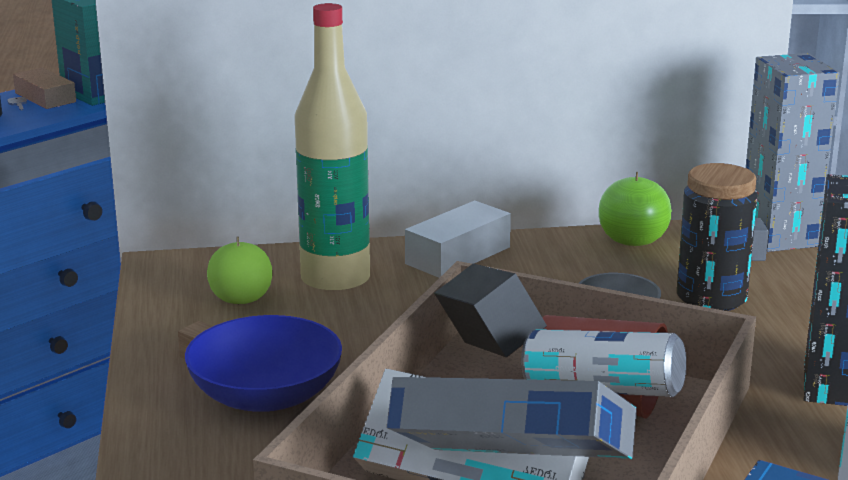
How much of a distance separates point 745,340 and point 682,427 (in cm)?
9.7

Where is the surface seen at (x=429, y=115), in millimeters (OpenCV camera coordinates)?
(7, -148, 1742)

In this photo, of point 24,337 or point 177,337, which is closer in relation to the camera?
point 177,337

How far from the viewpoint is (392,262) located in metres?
1.639

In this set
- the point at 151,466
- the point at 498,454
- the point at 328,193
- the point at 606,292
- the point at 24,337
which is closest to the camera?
the point at 498,454

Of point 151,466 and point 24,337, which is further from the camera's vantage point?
point 24,337

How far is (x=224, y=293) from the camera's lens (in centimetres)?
151.7

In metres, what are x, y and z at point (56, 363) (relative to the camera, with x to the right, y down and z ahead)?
(-0.573, 0.193, 2.286)

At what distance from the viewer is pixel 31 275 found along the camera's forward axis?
7.028ft

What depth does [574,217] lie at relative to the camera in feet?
5.981

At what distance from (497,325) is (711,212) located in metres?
0.302

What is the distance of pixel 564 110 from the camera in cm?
176.3

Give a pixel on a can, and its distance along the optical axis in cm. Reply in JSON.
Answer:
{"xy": [607, 360], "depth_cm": 123.6}

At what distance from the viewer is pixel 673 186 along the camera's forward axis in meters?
1.825

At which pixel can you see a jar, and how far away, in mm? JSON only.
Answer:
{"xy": [717, 236], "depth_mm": 1484}

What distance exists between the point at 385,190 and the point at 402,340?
0.453 m

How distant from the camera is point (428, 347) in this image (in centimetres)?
141.1

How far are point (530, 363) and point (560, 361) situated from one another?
0.091 feet

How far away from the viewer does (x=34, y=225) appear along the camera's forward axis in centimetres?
201.7
